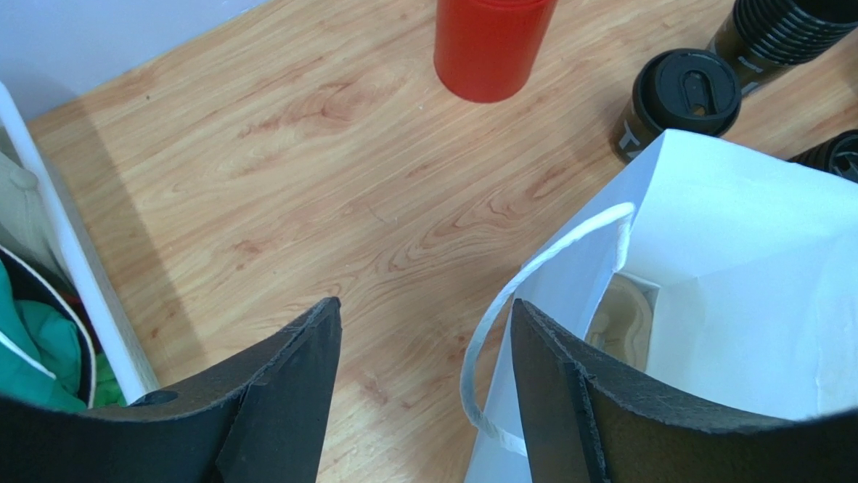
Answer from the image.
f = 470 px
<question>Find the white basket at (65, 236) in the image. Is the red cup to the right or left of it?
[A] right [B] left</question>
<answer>[A] right</answer>
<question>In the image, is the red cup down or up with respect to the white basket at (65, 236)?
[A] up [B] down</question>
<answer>[A] up</answer>
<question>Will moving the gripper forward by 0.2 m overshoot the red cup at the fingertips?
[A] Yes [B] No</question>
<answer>[B] No</answer>
